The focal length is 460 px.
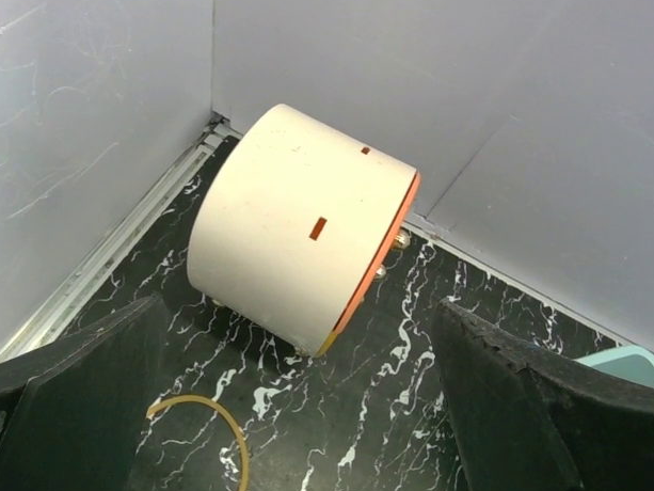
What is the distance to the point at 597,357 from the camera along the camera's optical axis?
1.784 feet

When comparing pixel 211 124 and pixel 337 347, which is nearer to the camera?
pixel 337 347

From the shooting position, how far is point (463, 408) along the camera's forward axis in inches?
4.79

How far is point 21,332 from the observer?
54.5 centimetres

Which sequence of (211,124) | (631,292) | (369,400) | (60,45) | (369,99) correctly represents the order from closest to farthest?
(60,45) → (369,400) → (369,99) → (631,292) → (211,124)

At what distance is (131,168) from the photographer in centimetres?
62.5

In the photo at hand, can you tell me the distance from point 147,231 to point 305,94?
30.1cm

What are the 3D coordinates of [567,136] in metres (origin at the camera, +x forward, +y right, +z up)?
(0.568, 0.288, 0.131)

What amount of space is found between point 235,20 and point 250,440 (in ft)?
1.802

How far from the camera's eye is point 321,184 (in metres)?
0.435

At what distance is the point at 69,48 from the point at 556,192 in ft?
1.948

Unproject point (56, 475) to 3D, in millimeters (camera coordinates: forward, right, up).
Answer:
(81, -50, -42)

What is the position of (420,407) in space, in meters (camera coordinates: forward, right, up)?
(0.613, 0.124, -0.214)

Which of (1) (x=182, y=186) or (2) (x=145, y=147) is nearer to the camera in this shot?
(2) (x=145, y=147)

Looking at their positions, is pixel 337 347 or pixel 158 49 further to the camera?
pixel 337 347

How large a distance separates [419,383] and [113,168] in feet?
1.628

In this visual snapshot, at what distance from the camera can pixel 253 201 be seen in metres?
0.428

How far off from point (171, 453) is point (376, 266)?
327 mm

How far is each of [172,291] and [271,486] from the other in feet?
0.893

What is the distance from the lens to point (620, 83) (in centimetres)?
50.3

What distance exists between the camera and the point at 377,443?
0.576m

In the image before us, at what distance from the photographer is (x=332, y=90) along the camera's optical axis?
0.651m

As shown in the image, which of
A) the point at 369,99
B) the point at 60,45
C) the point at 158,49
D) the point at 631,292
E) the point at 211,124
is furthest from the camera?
the point at 211,124
